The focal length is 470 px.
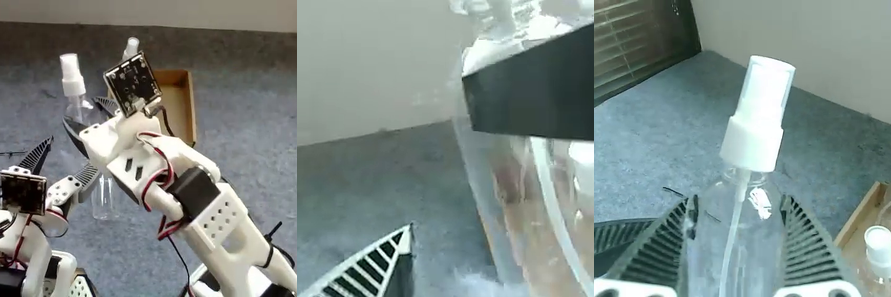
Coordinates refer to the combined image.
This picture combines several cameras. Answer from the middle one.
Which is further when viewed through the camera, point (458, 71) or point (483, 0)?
point (458, 71)

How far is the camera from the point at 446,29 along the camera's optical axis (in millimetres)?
488

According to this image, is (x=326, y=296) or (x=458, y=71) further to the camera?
(x=458, y=71)

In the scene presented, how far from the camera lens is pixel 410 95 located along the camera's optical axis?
526mm

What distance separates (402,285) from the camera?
121mm

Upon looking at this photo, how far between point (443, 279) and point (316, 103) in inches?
10.70

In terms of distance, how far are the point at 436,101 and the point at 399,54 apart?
0.068 m

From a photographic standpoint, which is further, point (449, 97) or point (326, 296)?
point (449, 97)

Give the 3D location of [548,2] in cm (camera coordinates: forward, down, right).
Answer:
(48.2, -14.5, 10.2)

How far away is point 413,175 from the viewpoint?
1.440 feet

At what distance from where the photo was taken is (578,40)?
7.3cm

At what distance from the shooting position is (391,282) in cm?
11.2

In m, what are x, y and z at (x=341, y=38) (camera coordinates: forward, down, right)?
(0.482, -0.112, -0.106)

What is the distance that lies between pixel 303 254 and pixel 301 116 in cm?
19.9

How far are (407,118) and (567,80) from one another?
44.8 cm

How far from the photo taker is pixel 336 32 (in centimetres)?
47.9

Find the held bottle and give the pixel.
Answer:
(554, 217)

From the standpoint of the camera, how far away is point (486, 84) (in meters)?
0.100
